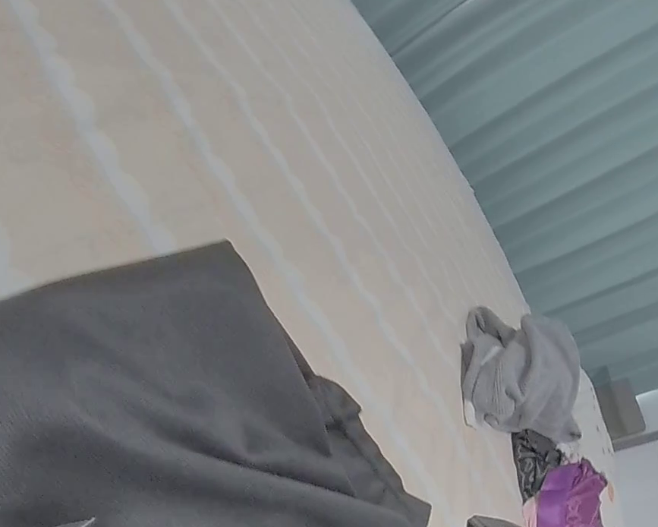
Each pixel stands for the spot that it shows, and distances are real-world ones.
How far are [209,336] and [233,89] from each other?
9.02 inches

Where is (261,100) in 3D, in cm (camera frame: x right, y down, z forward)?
(-5.7, -14.5, 33.9)

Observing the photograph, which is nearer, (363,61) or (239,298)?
(239,298)

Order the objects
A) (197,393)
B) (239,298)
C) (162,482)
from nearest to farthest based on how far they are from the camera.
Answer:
1. (162,482)
2. (197,393)
3. (239,298)

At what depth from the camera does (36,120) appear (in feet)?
0.511

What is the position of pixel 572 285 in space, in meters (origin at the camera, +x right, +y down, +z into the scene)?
(0.960, 0.058, 1.443)

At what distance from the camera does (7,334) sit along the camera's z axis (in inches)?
3.96

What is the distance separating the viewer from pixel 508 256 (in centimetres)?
151.5

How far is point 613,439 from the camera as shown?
1.192 m

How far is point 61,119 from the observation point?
0.168 metres

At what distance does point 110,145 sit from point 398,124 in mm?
630

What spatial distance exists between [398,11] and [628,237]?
1.181m

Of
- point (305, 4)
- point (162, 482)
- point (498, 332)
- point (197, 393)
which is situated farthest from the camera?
point (305, 4)

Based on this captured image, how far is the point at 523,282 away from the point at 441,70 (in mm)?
866

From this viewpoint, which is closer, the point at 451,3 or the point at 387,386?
the point at 387,386

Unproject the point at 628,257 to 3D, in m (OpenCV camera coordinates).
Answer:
(1.128, -0.062, 1.321)

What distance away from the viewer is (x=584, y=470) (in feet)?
1.608

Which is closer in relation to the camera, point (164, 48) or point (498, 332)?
point (164, 48)

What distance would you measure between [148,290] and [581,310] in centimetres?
171.4

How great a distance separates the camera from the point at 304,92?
1.403ft

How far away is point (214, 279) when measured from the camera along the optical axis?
0.603 ft

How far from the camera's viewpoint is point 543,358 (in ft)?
1.415

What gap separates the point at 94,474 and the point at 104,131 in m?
0.168
